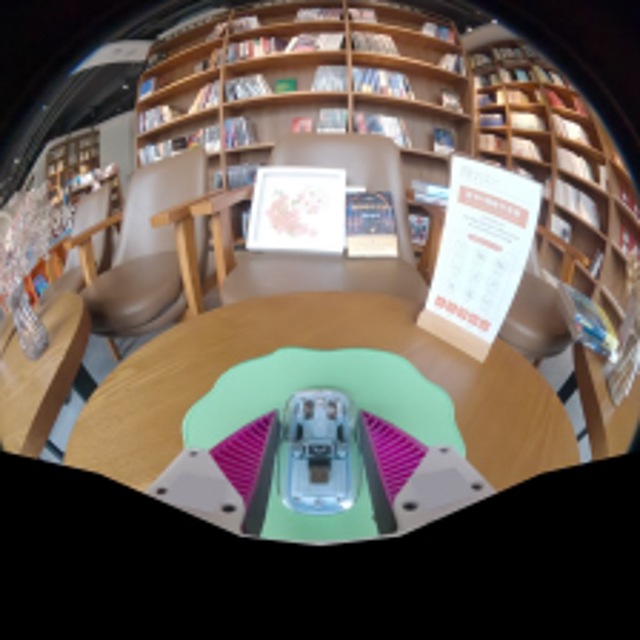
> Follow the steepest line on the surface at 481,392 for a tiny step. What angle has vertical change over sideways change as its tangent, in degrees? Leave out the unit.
0
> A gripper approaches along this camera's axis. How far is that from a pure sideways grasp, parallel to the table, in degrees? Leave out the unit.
38
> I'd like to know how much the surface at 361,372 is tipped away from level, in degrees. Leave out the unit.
2
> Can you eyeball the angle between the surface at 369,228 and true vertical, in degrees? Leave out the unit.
34
